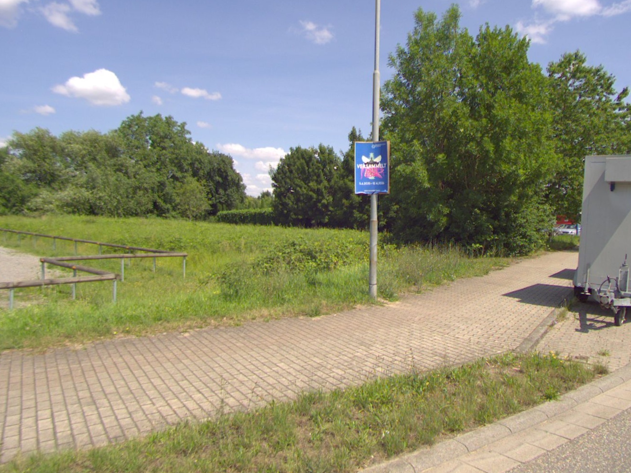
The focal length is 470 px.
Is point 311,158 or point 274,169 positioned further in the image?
point 274,169

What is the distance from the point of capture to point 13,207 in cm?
6209

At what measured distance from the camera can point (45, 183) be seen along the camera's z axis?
6910 centimetres

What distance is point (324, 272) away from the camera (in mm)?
10727

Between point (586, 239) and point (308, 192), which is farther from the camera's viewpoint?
point (308, 192)

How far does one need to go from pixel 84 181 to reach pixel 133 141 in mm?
12351

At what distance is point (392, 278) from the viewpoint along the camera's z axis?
29.0 feet

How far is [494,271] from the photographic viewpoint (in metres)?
13.0

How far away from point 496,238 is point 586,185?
10.9 metres

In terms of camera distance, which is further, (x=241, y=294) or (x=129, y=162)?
(x=129, y=162)

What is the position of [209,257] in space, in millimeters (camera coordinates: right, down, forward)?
(-5146, 994, 23222)

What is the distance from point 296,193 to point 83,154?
37.7m

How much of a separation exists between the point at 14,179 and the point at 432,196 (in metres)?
62.4

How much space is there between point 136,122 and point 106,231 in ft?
170

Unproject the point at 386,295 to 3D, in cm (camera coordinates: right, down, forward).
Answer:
(127, 101, 835)

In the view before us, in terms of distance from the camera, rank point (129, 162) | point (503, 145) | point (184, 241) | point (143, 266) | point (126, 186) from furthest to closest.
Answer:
point (129, 162), point (126, 186), point (184, 241), point (143, 266), point (503, 145)

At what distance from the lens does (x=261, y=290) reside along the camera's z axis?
27.2 ft

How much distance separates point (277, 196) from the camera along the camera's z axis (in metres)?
61.7

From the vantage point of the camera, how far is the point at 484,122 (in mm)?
16589

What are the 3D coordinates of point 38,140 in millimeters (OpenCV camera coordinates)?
(-39373, -13137, 68167)

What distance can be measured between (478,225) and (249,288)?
12.1 m

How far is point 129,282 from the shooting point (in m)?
16.8

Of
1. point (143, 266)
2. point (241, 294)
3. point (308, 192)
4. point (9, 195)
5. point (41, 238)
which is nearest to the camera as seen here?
point (241, 294)
